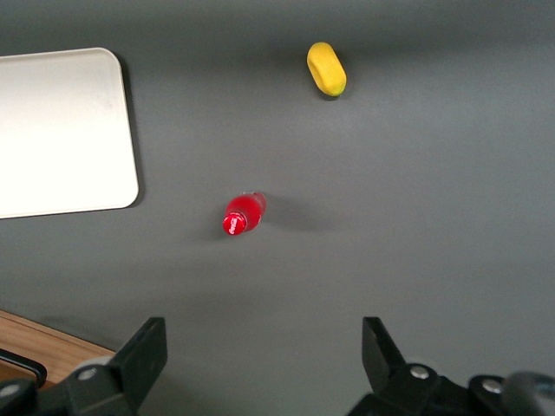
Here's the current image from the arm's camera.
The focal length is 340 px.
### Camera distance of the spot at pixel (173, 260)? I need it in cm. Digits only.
60.7

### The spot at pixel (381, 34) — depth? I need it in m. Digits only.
0.554

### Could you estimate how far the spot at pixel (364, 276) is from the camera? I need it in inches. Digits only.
24.2

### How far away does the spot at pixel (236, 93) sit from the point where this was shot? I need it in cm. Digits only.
56.5

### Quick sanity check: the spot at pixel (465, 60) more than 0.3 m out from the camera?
Yes.

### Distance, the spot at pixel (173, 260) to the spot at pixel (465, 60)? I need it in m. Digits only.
0.616

